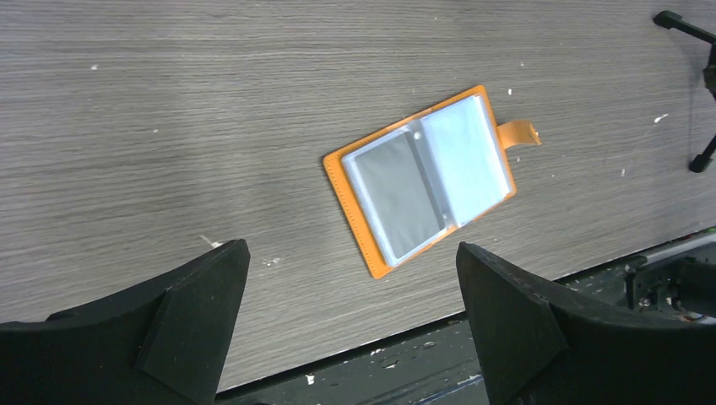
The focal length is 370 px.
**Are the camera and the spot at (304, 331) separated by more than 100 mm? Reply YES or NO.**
YES

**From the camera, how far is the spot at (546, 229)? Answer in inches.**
Roughly 14 in.

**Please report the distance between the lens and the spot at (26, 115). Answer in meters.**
Roughly 0.20 m from the viewpoint.

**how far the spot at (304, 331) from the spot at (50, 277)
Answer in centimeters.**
16 cm or so.

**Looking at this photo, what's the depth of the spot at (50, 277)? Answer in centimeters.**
It's about 21 cm away.

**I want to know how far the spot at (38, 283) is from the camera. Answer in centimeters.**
Looks like 20 cm.

